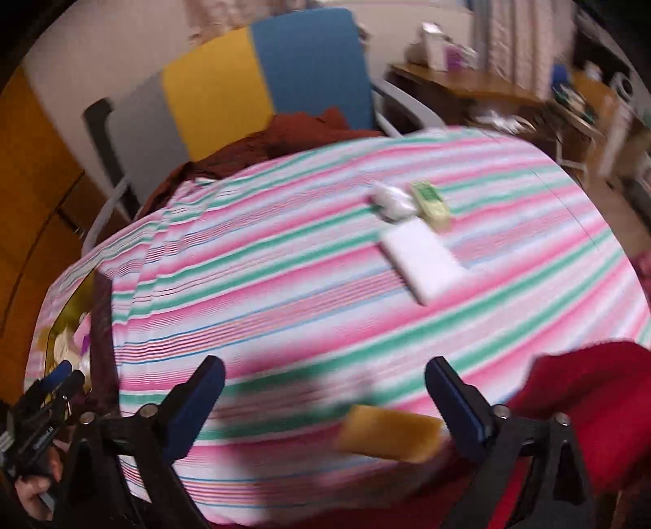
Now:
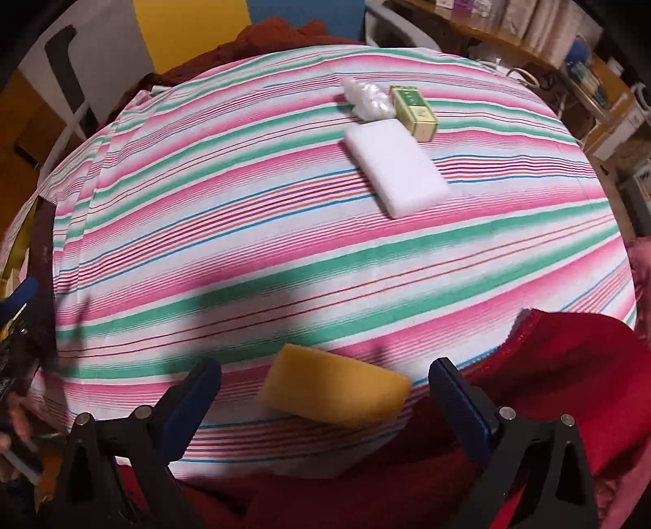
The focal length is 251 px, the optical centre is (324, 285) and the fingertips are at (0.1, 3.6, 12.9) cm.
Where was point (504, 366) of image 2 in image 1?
[520, 404]
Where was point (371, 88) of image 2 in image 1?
[395, 190]
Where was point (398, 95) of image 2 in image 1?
[417, 192]
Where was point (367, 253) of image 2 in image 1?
[407, 335]
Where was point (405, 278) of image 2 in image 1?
[438, 350]
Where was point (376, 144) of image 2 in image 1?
[404, 244]
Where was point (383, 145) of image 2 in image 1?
[411, 244]
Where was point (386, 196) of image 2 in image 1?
[417, 289]
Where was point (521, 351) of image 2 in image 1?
[533, 389]
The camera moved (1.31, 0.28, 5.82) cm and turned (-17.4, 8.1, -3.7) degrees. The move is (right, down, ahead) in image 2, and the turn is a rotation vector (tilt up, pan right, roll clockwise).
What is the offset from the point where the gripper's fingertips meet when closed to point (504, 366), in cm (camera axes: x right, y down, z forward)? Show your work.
Same point in image 1: (520, 404)
Lens distortion: too large to triangulate
Estimated depth ≈ 14.2 cm
Right of the camera ≈ 13.2 cm
Down from the camera ≈ 6.0 cm
Offset = (right, down, depth) − fingertips = (13.2, 6.0, 14.2) − (0.1, 3.6, 12.9) = (13.1, 2.4, 1.3) cm
Between the fingers? no
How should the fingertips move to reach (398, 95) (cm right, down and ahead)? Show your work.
Same point in image 1: (417, 192)
Lens distortion: too large to triangulate
Estimated depth ≈ 19.4 cm
Right of the camera ≈ 7.6 cm
Down from the camera ≈ -19.5 cm
Offset = (right, down, depth) − fingertips = (7.6, -19.5, 19.4) − (0.1, 3.6, 12.9) = (7.5, -23.1, 6.5) cm
Between the fingers? no
